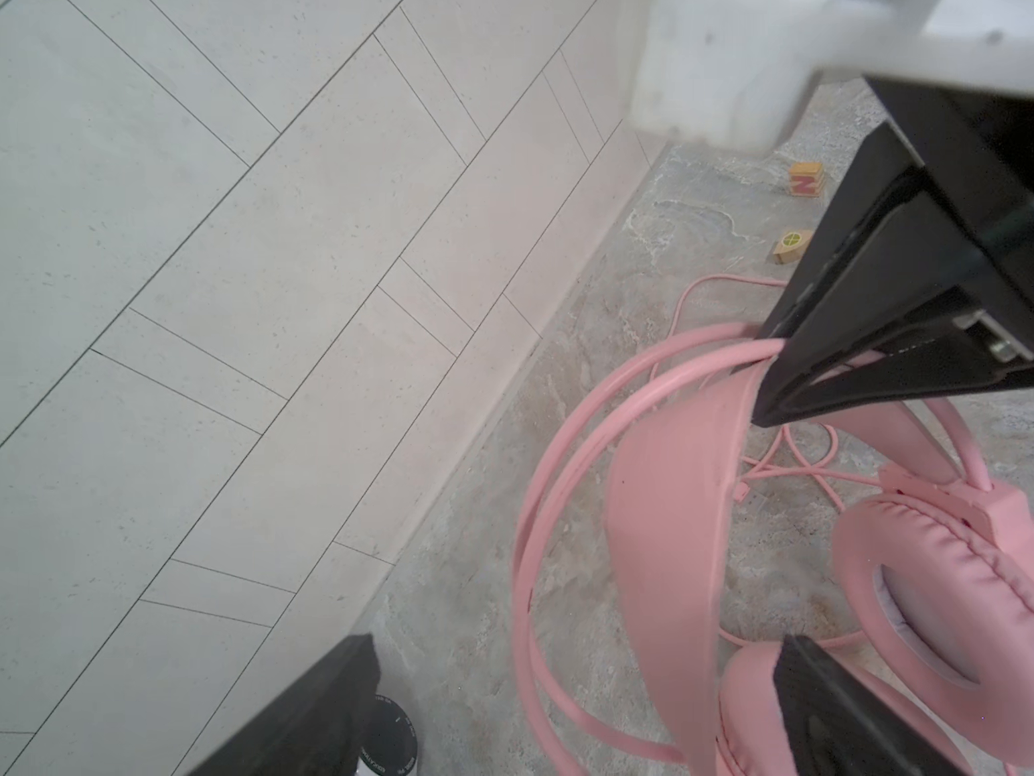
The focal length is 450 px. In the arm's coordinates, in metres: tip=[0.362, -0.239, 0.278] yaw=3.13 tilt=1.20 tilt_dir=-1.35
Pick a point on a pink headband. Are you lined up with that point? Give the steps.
Pink headband: at (678, 529)
Where the gripper would land if it went straight down: (788, 738)
Error right in the picture ~ 0.016 m (measured parallel to the ground, though from here the point appears left of the landing spot)
Error up in the picture ~ 0.037 m
Picture right, in the arm's axes = (cos(yaw), sin(yaw)) = (cos(3.13), sin(3.13)) = (-1.000, 0.012)
Picture up, in the arm's axes = (-sin(yaw), cos(yaw)) = (-0.012, -1.000)
Move = error right * picture right + error up * picture up = 0.016 * (-1.000, 0.012) + 0.037 * (-0.012, -1.000) = (-0.016, -0.037) m
Goal = tip + move = (0.362, -0.239) + (-0.016, -0.037) = (0.346, -0.276) m
Distance to move = sqrt((-0.016)**2 + (-0.037)**2) = 0.040 m
Lined up (within 0.02 m)? 0.040 >= 0.02, so no
